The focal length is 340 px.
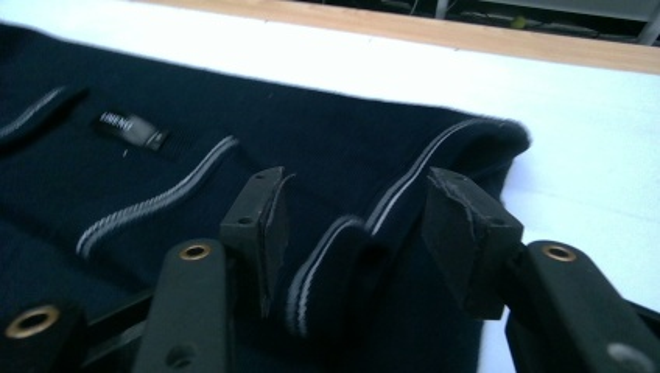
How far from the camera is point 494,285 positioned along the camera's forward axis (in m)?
0.076

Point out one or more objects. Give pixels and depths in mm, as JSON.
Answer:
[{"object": "small dark woven label", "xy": [133, 129], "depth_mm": 242}]

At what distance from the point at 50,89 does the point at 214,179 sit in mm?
182

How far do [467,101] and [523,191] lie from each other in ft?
0.284

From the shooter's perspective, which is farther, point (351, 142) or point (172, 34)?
point (172, 34)

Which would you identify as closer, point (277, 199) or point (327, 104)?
point (277, 199)

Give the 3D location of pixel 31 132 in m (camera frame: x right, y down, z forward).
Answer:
(-0.217, -0.039, 0.245)

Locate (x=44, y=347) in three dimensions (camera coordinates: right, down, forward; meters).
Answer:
(-0.042, 0.024, 0.050)

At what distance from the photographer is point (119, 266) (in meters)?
0.175

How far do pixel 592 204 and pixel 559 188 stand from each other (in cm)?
1.7

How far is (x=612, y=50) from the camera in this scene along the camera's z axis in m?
0.319

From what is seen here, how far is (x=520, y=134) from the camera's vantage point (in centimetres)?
20.1

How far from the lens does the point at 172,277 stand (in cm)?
6.2

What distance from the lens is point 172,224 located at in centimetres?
19.1

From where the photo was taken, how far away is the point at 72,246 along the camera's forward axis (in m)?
0.183

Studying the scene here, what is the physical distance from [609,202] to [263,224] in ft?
0.663

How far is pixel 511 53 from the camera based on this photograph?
1.059ft

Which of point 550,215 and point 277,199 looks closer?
point 277,199
